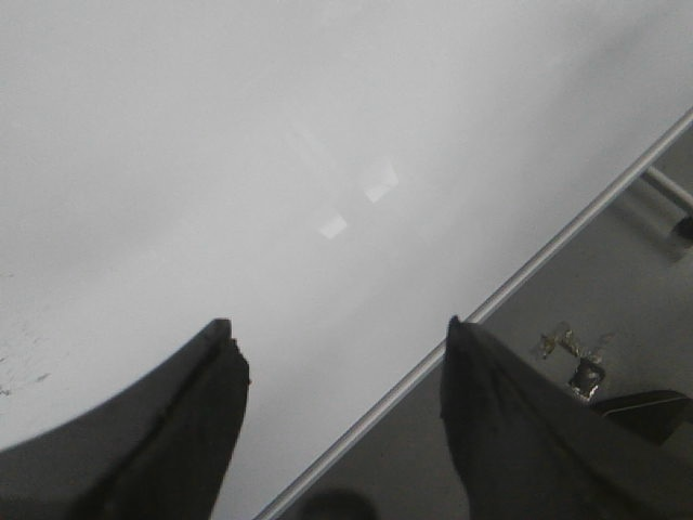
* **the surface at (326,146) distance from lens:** 327 mm.
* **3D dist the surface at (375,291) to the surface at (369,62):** 163 mm.
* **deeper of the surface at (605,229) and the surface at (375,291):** The surface at (605,229).
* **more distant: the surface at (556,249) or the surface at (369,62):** The surface at (556,249).
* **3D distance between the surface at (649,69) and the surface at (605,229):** 806 mm.
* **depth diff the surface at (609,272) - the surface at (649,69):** 695 mm.
